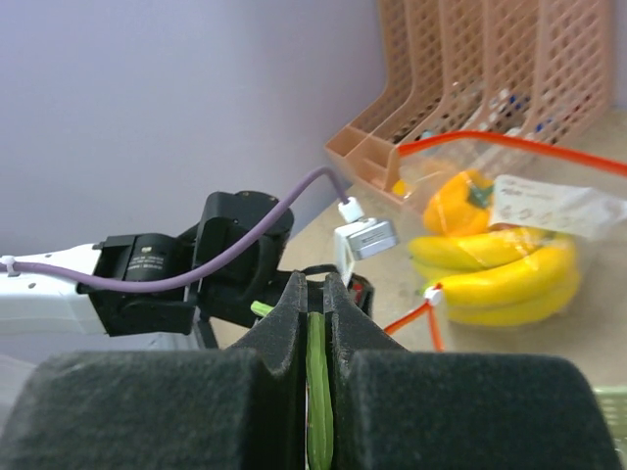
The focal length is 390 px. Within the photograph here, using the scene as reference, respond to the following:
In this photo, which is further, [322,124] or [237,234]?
[322,124]

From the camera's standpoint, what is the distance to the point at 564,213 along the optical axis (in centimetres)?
35.9

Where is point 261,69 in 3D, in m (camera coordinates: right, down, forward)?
(-0.099, -0.286, 0.640)

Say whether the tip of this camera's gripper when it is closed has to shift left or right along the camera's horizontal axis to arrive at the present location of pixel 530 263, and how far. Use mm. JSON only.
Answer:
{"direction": "right", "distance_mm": 199}

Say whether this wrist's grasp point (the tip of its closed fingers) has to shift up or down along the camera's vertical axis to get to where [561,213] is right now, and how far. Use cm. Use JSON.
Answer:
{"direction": "up", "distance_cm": 4.1}

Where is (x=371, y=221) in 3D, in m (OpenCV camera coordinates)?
(0.045, -0.016, 0.332)

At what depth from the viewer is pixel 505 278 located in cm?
36.7

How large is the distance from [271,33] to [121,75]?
24.2cm

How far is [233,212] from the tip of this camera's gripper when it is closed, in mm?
157

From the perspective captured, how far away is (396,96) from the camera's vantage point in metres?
0.758

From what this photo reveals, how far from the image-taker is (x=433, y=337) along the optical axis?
18.17 inches

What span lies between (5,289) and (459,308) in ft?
1.350

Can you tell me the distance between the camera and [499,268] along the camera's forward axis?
14.81 inches

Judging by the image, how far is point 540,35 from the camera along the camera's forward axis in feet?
1.452

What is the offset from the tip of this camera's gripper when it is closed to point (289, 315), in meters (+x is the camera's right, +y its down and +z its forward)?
(-0.007, 0.004, -0.051)

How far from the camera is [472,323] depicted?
424 millimetres

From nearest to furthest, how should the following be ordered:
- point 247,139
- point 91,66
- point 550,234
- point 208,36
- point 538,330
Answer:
point 550,234, point 538,330, point 91,66, point 208,36, point 247,139

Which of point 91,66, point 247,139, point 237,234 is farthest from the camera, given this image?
point 247,139

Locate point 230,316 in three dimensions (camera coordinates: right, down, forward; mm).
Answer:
(-75, 64, 322)

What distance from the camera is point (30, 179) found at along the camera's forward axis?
55.7 cm

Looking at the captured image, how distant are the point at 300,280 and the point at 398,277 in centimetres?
44.9

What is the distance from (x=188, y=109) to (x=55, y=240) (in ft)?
0.985

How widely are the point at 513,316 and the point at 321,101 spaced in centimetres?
50.4

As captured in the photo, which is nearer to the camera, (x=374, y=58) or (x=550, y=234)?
(x=550, y=234)

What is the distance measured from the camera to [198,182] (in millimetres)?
676

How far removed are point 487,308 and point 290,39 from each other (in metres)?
0.524

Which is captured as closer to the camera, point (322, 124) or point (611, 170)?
point (611, 170)
